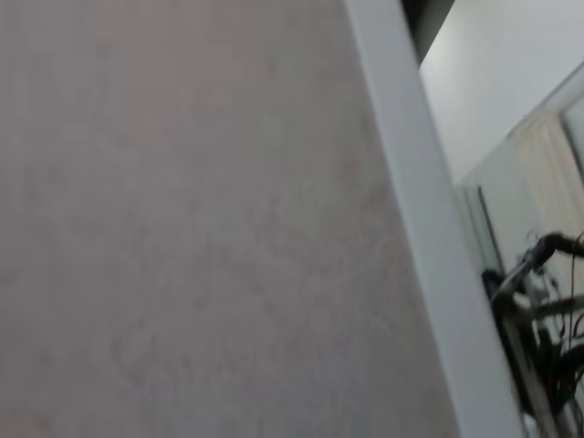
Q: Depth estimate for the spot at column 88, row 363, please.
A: Estimated at 56 cm.
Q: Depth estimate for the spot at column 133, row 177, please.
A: Estimated at 63 cm.
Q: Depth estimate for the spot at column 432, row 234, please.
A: Estimated at 62 cm.
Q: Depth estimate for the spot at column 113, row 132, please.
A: Estimated at 64 cm.
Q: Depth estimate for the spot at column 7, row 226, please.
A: Estimated at 61 cm.
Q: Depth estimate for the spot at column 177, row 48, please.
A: Estimated at 68 cm.
